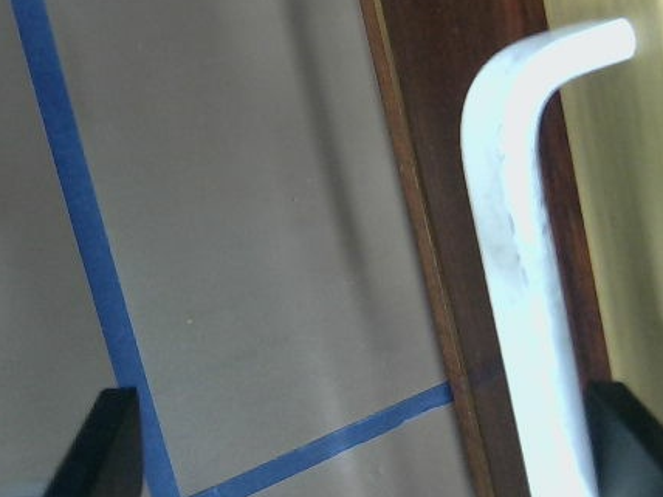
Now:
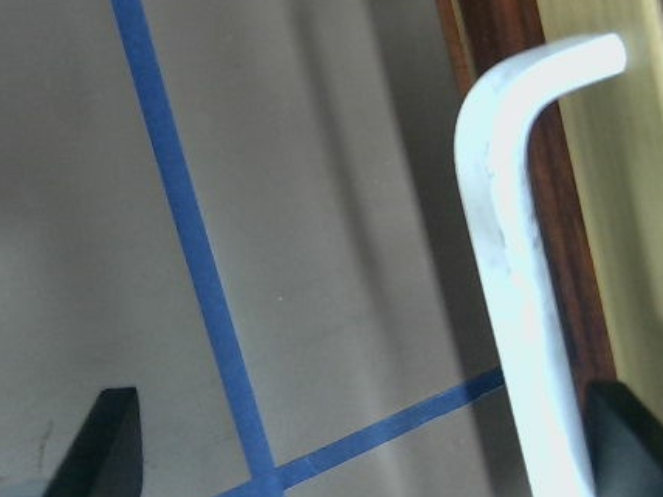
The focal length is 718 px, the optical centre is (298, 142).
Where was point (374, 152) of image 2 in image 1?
[294, 169]
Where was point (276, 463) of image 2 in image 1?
[182, 494]
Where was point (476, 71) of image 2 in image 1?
[400, 89]
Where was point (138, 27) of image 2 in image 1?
[41, 32]
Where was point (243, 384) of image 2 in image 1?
[148, 412]
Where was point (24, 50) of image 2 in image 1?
out of view
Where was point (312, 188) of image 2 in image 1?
[227, 205]
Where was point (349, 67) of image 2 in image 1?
[270, 80]
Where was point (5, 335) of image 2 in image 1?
out of view
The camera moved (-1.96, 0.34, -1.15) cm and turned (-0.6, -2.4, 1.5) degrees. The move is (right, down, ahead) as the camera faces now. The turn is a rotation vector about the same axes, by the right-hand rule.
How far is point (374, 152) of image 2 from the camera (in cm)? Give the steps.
Match in image 1: (294, 169)
Lens distortion: small
Without the rotation = (294, 169) rotated by (0.6, 2.4, -1.5) degrees = (325, 161)
Shift in x = 325 − 374 = -49 px
Pixels from centre = 325 − 298 = 27 px
Depth = (focal length × move right − pixels from centre × move ahead) ÷ shift = (718 × (-1.96) − 27 × (-1.15)) ÷ (-49) = (-1407.28 − (-31.05)) ÷ (-49) = -1376.23 ÷ (-49) = 28.1 cm
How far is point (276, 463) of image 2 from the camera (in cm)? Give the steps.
Match in image 1: (182, 494)
Lens distortion: small
Without the rotation = (182, 494) rotated by (0.6, 2.4, -1.5) degrees = (222, 485)
Shift in x = 222 − 276 = -54 px
Pixels from centre = 222 − 298 = -76 px
Depth = (focal length × move right − pixels from centre × move ahead) ÷ shift = (718 × (-1.96) − (-76) × (-1.15)) ÷ (-54) = (-1407.28 − 87.4) ÷ (-54) = -1494.68 ÷ (-54) = 27.7 cm
